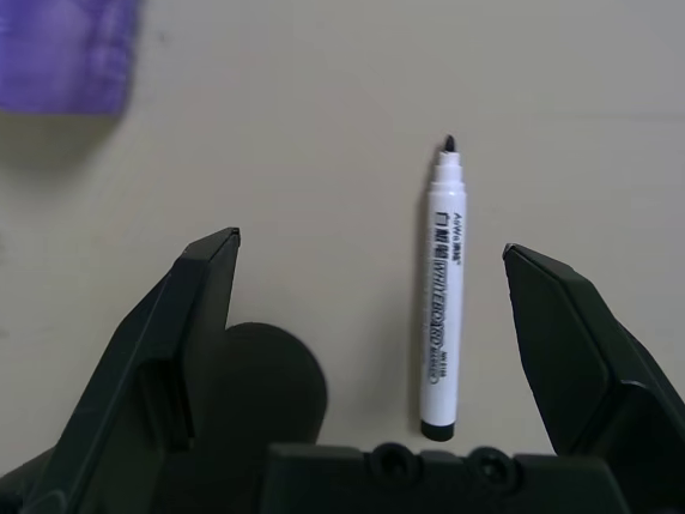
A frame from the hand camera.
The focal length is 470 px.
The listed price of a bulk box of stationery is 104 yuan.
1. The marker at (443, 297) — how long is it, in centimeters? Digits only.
12.1
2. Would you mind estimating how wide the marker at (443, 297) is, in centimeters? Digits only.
1.5
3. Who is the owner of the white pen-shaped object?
The photo cannot show who owns it.
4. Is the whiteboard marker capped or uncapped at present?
The marker is uncapped, with its dark tip exposed.
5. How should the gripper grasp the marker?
Gently around the middle of its barrel, avoiding the tip.
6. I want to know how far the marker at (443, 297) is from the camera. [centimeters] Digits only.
18.1
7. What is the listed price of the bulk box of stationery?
104 yuan.
